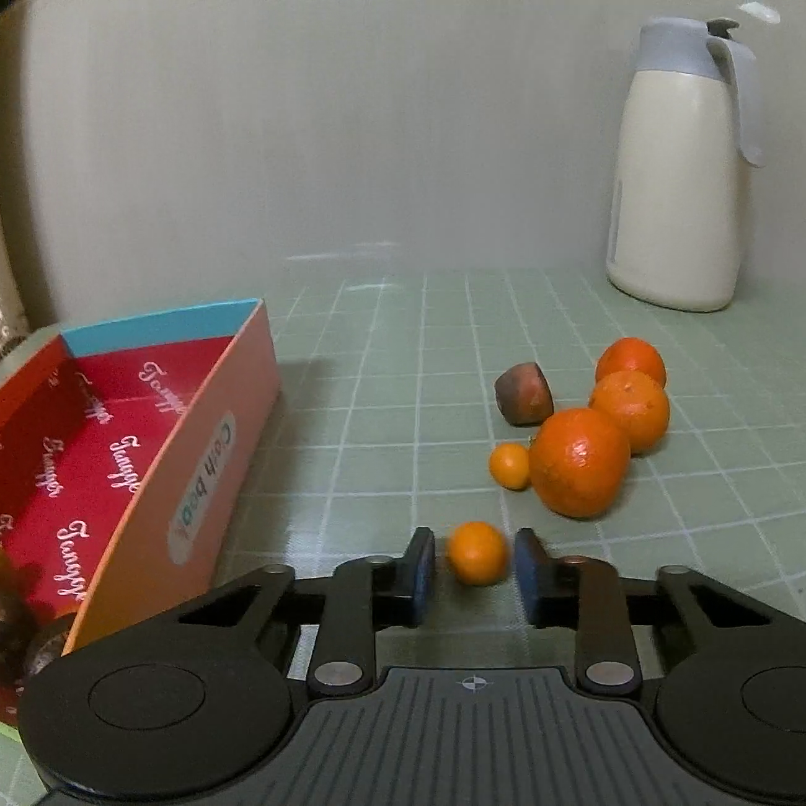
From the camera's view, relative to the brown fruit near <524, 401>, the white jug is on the right.
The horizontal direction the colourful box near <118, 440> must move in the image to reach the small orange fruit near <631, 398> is right.
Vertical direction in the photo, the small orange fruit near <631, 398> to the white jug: up.
